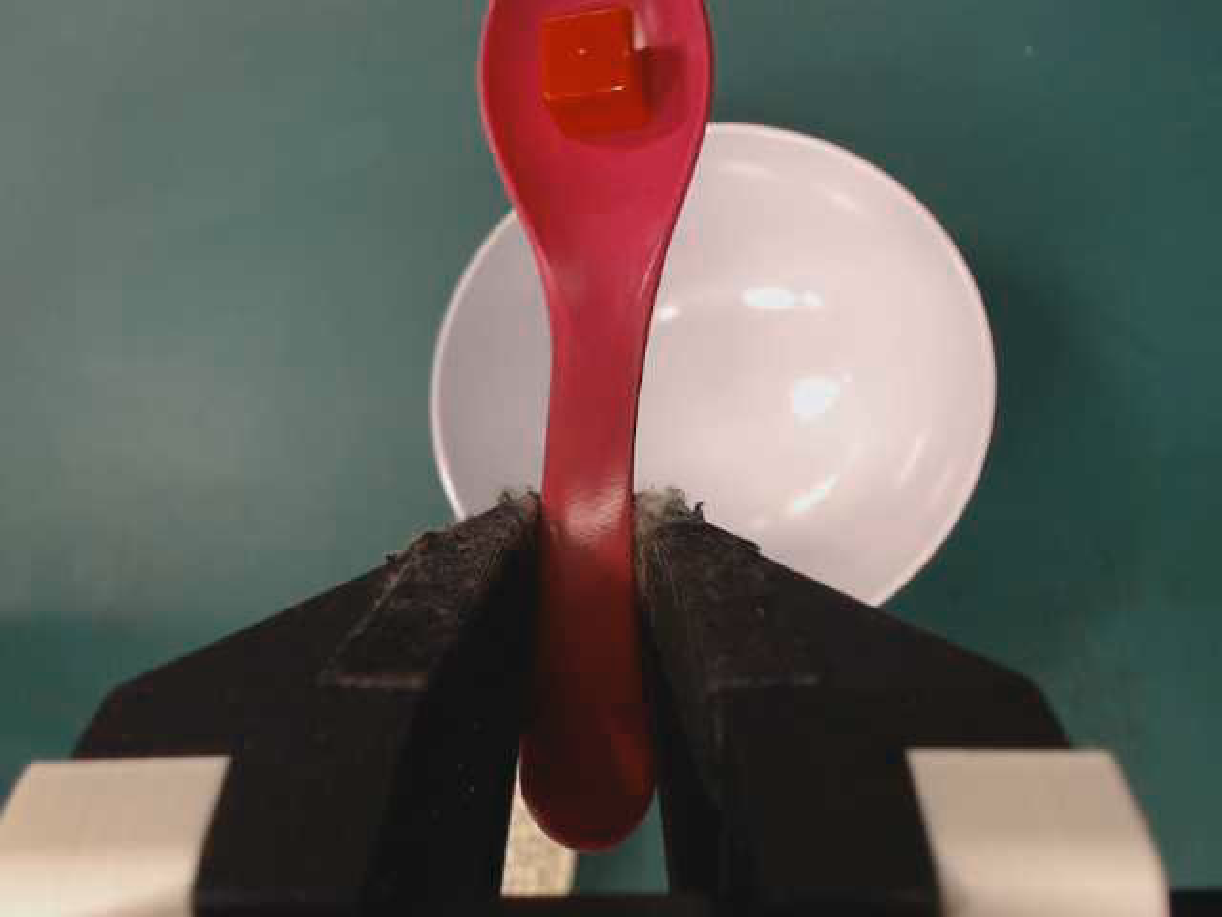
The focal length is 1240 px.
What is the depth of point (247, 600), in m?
0.41
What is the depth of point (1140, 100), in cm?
40.4
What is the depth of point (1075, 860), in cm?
6.9
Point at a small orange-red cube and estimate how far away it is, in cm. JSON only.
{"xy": [592, 62], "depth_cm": 15.4}
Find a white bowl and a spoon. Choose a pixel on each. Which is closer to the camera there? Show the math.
White bowl: at (821, 390), depth ≈ 37.6 cm
Spoon: at (596, 199), depth ≈ 15.9 cm
Compare the depths: 15.9 < 37.6
Closer: spoon
